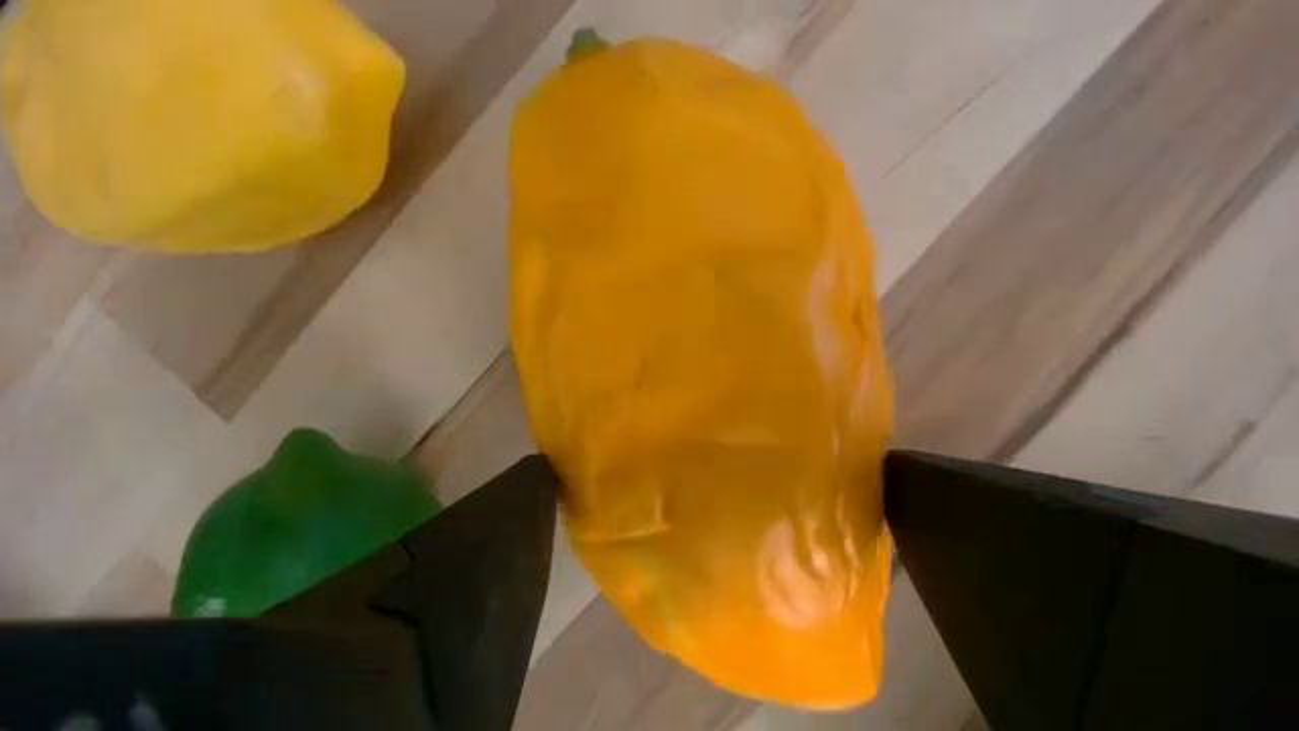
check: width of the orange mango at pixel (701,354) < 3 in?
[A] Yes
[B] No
[A]
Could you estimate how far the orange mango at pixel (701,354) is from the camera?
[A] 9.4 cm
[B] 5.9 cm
[A]
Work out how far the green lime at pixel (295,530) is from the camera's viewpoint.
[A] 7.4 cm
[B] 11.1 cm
[B]
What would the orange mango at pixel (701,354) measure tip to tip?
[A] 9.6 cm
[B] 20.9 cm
[A]
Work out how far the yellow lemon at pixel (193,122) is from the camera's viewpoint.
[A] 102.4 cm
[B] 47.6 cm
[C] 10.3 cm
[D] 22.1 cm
[C]
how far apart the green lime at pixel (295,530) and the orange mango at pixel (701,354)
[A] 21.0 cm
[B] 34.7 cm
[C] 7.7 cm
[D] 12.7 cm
[C]
